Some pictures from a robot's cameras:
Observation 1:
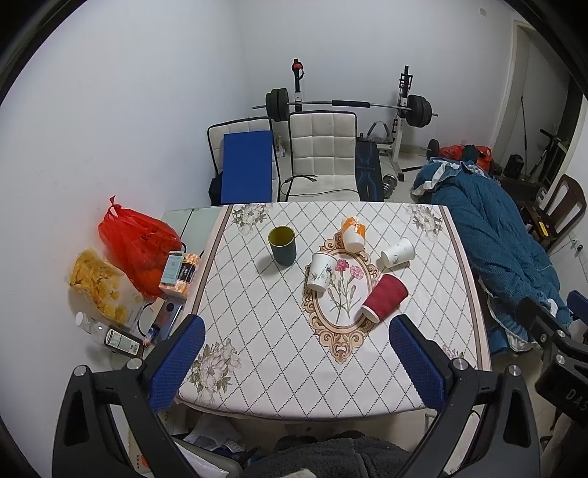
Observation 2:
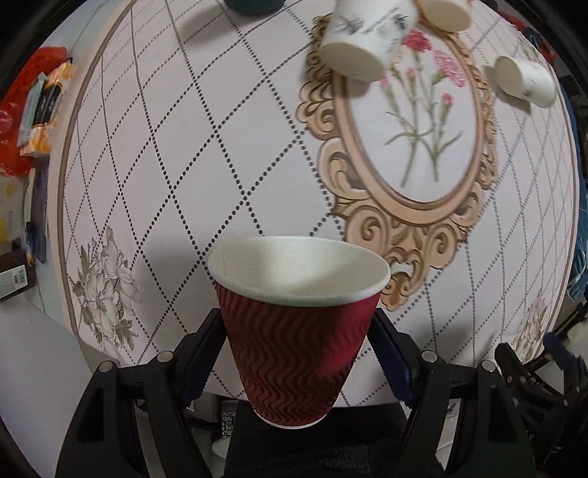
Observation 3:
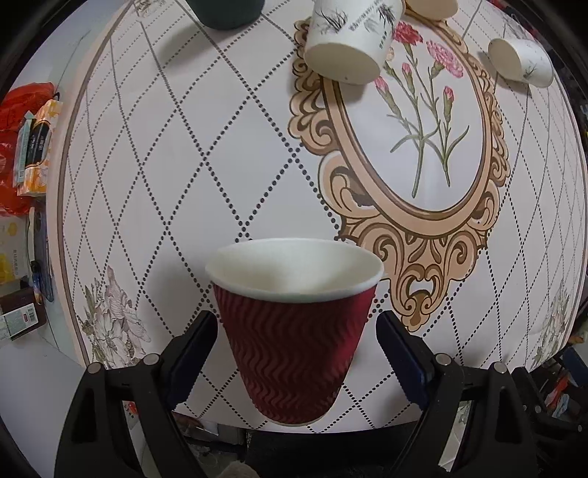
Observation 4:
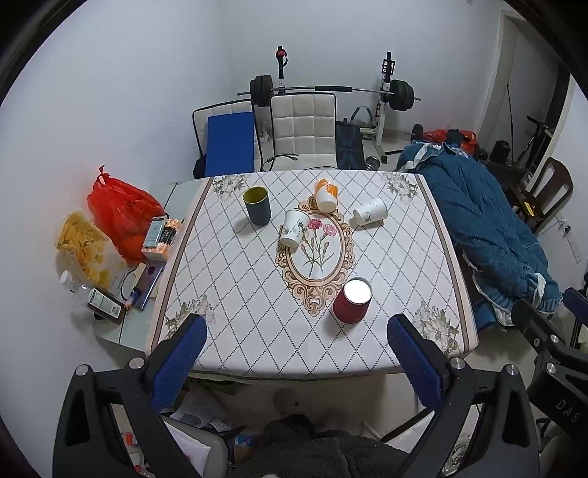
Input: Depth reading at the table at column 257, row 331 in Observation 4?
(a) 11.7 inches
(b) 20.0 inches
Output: b
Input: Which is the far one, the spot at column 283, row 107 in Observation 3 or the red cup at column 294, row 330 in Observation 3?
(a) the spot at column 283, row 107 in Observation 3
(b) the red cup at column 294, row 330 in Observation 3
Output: a
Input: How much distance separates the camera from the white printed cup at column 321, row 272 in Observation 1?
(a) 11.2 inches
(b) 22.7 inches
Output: b
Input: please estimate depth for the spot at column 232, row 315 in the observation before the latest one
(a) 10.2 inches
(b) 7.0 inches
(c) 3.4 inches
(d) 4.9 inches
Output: c
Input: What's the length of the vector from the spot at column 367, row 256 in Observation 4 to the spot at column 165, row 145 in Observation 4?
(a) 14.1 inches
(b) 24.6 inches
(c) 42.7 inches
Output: c
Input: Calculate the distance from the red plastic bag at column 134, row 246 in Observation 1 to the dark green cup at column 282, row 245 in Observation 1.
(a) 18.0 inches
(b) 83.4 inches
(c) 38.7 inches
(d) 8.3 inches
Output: a
